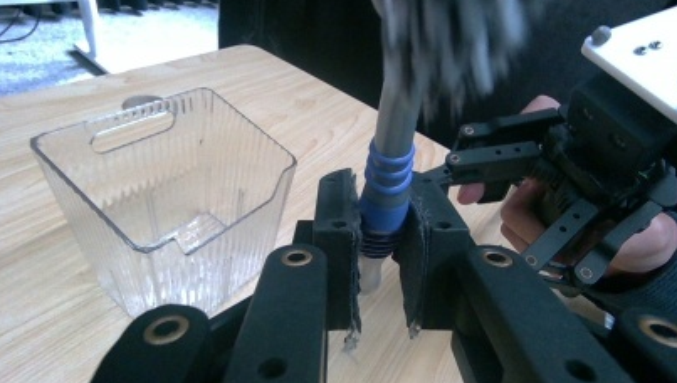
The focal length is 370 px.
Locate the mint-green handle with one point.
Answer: not in frame
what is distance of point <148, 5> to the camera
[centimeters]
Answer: 213.5
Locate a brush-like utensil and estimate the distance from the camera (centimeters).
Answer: <395, 146>, 7.8 cm
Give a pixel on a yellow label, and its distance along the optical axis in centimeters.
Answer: can't see any yellow label
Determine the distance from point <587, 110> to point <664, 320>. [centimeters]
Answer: 13.3
